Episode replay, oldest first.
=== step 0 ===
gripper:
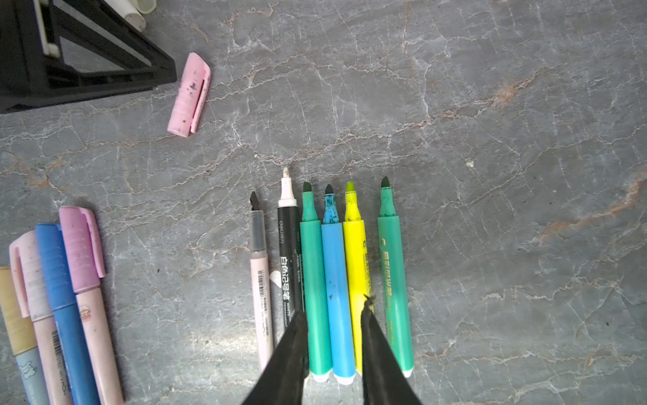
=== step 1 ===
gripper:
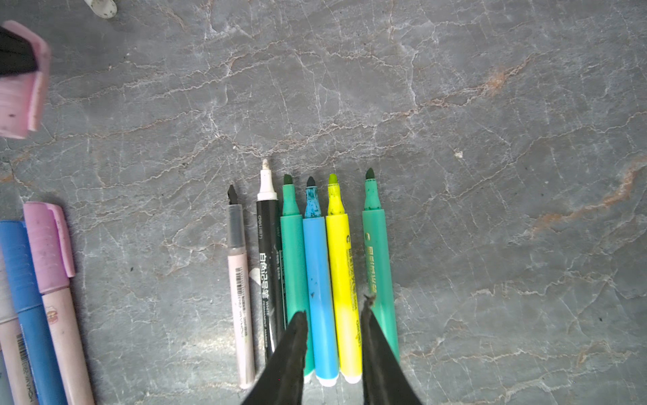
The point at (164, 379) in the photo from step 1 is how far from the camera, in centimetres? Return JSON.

{"answer_cm": 15.3}

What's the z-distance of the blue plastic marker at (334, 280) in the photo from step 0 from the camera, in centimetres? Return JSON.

{"answer_cm": 15.1}

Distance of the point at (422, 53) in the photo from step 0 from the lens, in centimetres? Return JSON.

{"answer_cm": 17.8}

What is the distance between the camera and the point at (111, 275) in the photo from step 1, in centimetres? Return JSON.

{"answer_cm": 15.8}

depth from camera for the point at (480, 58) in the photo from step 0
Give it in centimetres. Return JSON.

{"answer_cm": 17.7}

